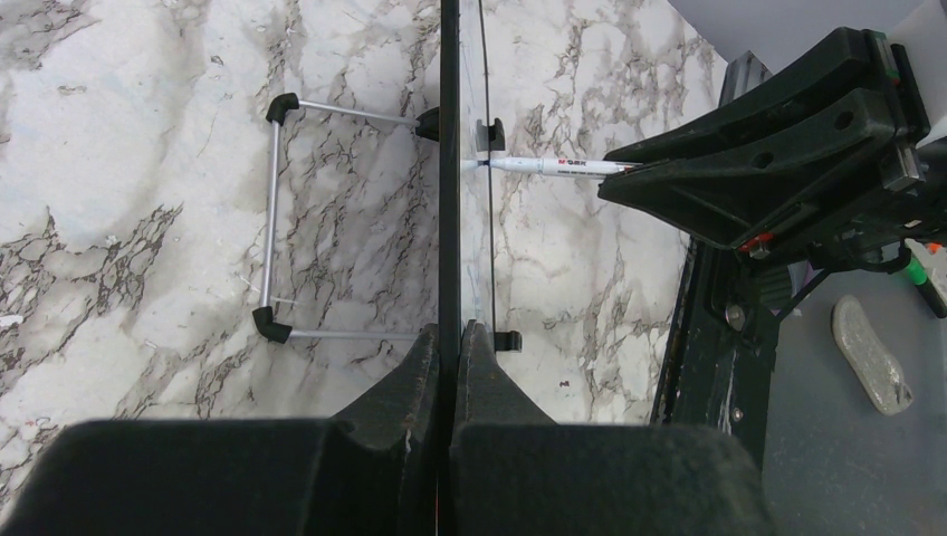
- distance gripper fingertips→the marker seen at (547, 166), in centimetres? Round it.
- 15 centimetres.
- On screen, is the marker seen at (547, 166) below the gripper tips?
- No.
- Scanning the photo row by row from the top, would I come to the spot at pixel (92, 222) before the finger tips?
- Yes.
